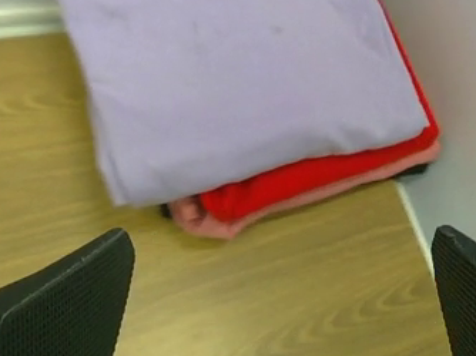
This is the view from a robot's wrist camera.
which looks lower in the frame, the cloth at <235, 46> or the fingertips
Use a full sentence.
The fingertips are lower in the frame.

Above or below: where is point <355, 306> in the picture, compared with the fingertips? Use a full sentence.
Point <355, 306> appears below the fingertips in the picture.

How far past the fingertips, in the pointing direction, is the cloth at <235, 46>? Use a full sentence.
Moving straight along its axis, the tool tip reaches the level of the cloth at <235, 46> after 9.1 in.

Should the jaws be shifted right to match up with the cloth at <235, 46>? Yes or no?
no

